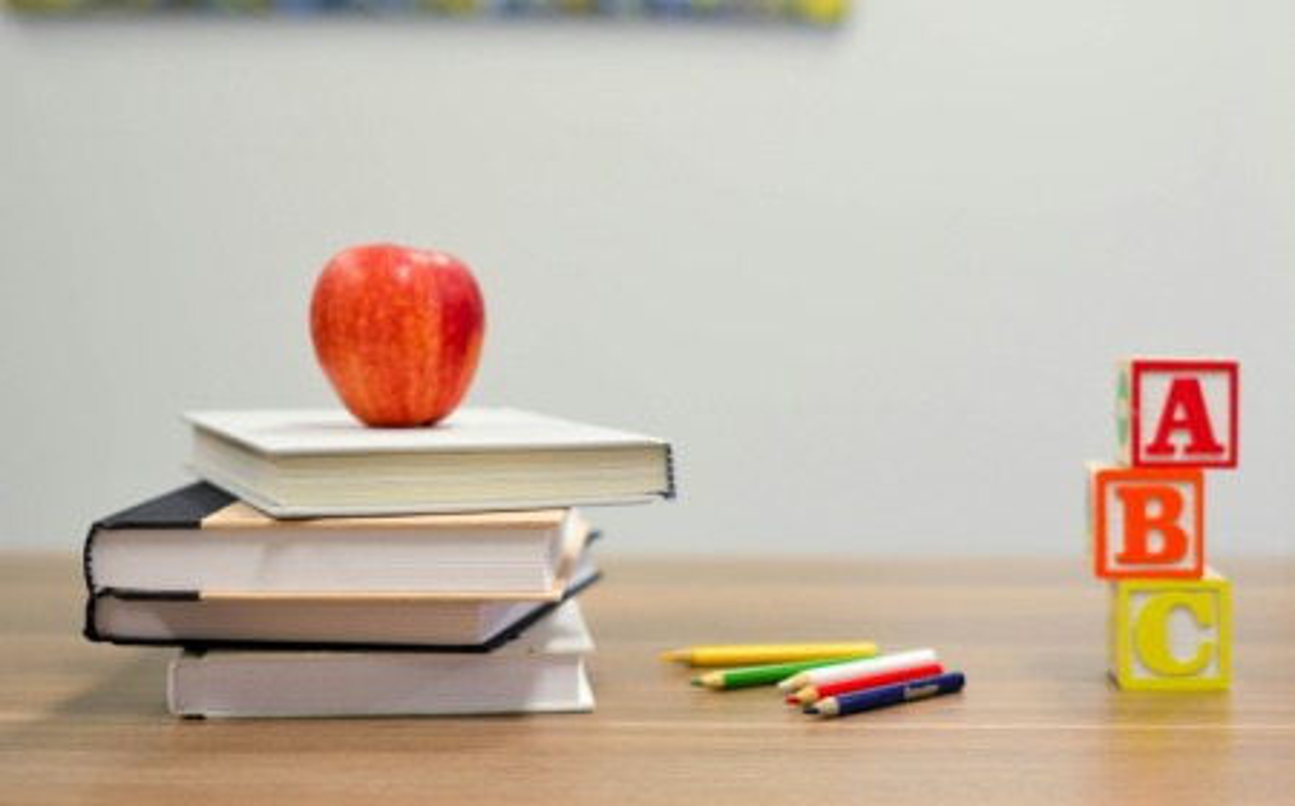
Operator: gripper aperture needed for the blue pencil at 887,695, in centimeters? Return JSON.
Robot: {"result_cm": 0.7}
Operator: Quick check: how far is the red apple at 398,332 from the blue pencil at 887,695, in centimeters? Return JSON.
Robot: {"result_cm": 27.0}
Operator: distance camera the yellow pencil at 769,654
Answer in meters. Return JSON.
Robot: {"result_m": 0.727}
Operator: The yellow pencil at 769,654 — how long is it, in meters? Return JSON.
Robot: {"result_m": 0.090}
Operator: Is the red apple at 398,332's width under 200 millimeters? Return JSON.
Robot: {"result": true}
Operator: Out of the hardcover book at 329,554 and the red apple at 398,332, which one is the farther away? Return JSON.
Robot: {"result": "red apple"}
